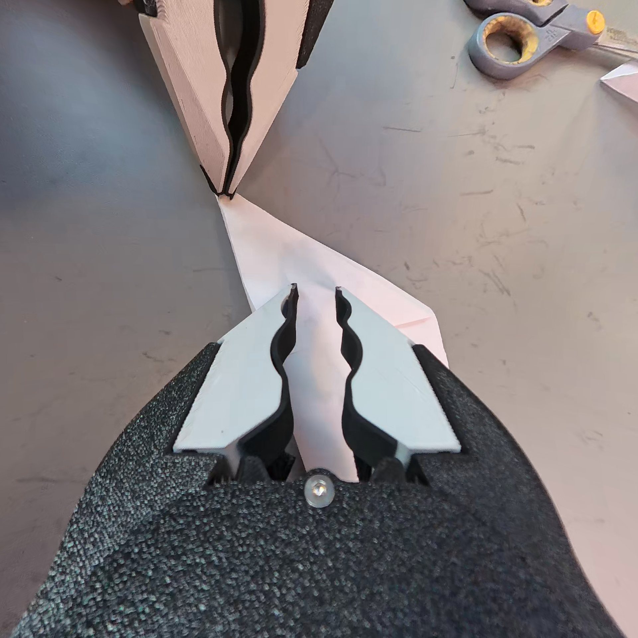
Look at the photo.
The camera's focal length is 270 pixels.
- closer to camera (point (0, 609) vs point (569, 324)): Point (0, 609)
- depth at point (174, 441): 64 mm
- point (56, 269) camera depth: 132 mm
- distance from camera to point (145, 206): 143 mm
